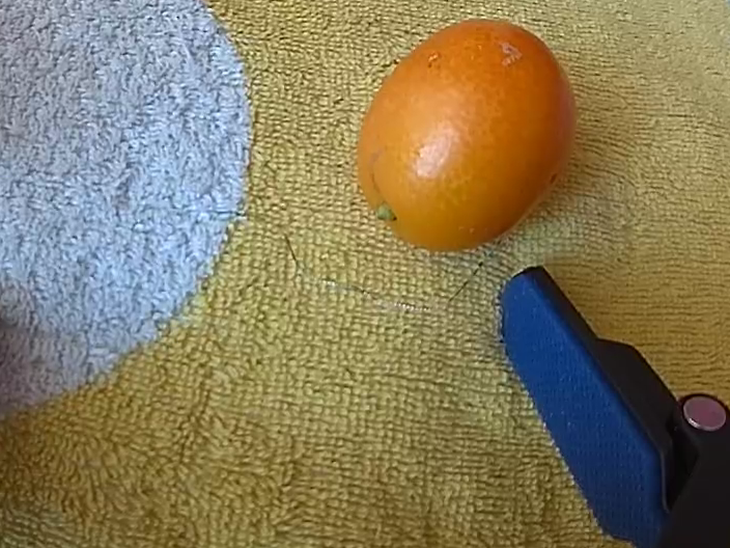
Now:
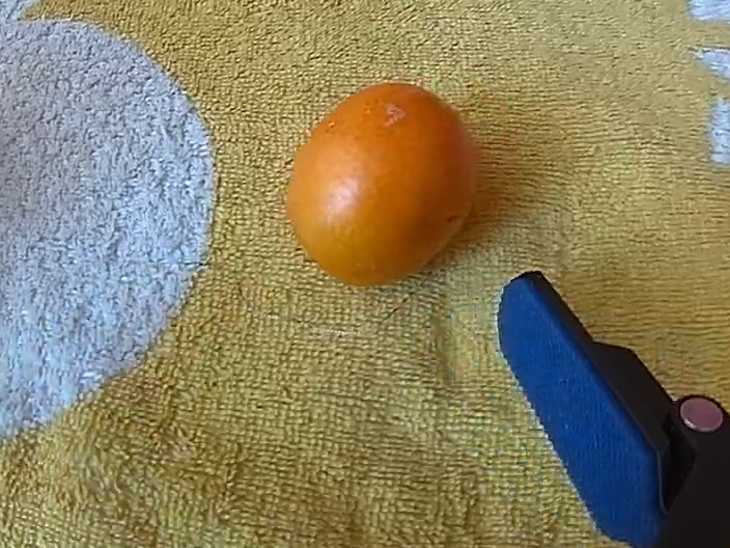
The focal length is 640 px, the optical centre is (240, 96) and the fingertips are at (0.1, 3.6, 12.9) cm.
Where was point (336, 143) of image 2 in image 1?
[443, 79]
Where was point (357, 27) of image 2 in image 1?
out of view
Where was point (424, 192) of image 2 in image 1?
[538, 144]
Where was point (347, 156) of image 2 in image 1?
[459, 95]
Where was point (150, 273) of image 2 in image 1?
[173, 222]
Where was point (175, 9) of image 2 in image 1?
out of view
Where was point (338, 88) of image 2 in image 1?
[390, 25]
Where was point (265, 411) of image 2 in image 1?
[324, 396]
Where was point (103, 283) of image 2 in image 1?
[111, 232]
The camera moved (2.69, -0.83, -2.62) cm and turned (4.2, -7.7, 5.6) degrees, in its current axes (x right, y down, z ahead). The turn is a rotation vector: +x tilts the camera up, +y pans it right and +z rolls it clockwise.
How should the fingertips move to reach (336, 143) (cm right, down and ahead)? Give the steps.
Match in image 1: (443, 79)
Lens distortion: small
Without the rotation = (443, 79) rotated by (-4.2, 7.7, -5.6) degrees = (542, 101)
Shift in x = 542 - 336 = 206 px
Pixels from centre = 542 - 240 = 302 px
Depth = (focal length * move right - pixels from centre * move ahead) / shift = (640 * 2.69 - 302 * (-2.62)) / 206 = (1721.6 - (-791.24)) / 206 = 2512.84 / 206 = 12.2 cm
Right of the camera = (x - centre x) * depth / focal length = (336 - 240) * 12.2 / 640 = 1.8 cm
Down from the camera = (y - centre y) * depth / focal length = (143 - 96) * 12.2 / 640 = 0.9 cm
Offset = (right, down, depth) - fingertips = (1.8, 0.9, 12.2) - (0.1, 3.6, 12.9) = (1.7, -2.7, -0.7) cm
Would closing now pinch that exact spot? no
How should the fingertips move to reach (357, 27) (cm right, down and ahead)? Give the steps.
Match in image 1: out of view, so can't triangulate
Estimated depth ~ 17.5 cm
Right of the camera = (x - centre x) * depth / focal length = (357 - 240) * 17.5 / 640 = 3.2 cm
Down from the camera = (y - centre y) * depth / focal length = (27 - 96) * 17.5 / 640 = -1.9 cm
Offset = (right, down, depth) - fingertips = (3.2, -1.9, 17.5) - (0.1, 3.6, 12.9) = (3.1, -5.5, 4.6) cm
Would closing now pinch that exact spot? no
